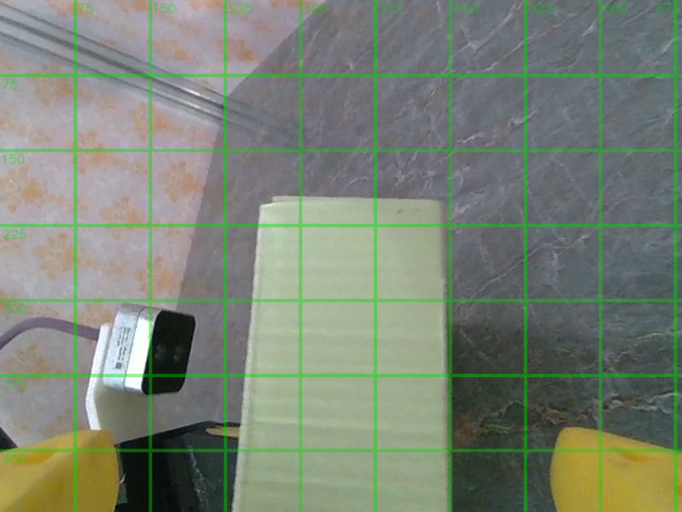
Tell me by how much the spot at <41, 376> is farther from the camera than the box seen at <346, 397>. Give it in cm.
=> 52.6
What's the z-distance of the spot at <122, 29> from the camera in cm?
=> 60.9
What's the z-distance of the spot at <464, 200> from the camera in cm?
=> 25.1
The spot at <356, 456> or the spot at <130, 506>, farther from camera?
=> spot at <130, 506>
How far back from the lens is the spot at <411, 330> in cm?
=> 10.2
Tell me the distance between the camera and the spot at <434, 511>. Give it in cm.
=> 9.1
